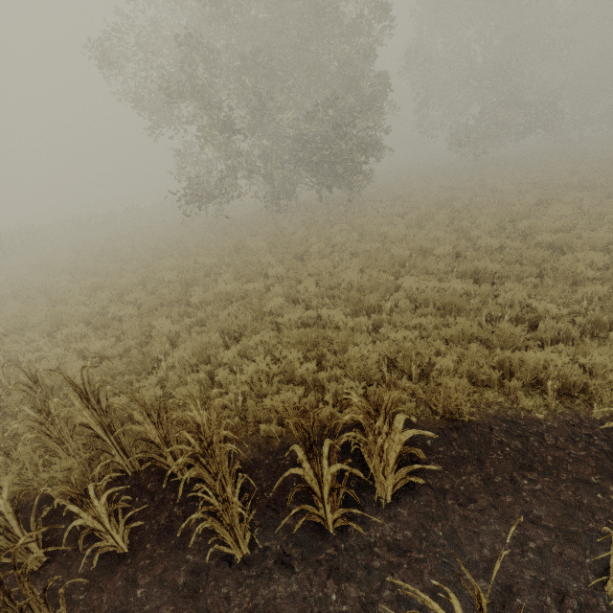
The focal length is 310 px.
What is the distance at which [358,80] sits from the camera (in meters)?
16.4

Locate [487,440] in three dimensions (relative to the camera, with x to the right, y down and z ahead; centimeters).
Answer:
(246, 182, 417)

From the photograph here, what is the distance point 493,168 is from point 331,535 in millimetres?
30360

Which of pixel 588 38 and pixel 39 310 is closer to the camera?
pixel 39 310

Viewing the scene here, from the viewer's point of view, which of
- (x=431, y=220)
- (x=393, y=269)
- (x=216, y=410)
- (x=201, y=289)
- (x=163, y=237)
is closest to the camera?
(x=216, y=410)

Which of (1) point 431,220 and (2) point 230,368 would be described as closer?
(2) point 230,368

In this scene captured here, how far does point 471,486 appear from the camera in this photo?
3.68m

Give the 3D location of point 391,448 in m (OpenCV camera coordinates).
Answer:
(0.90, 1.51, 3.26)

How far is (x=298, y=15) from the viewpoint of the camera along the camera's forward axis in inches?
603

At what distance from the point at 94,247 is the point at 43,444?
19.2 m

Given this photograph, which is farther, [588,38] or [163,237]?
[588,38]

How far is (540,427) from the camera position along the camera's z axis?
421cm

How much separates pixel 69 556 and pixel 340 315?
219 inches

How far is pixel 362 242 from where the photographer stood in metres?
12.4

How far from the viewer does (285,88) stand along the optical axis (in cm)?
1546

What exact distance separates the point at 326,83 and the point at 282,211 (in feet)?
24.5

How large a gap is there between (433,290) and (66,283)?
14.4 meters

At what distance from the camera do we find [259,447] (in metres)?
4.58

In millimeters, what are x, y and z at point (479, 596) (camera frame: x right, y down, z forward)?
(848, 1421, 1503)

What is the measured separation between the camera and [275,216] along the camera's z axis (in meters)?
18.5

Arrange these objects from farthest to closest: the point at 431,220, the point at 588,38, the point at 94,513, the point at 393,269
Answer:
the point at 588,38 > the point at 431,220 > the point at 393,269 > the point at 94,513

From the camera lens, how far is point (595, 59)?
32156 mm
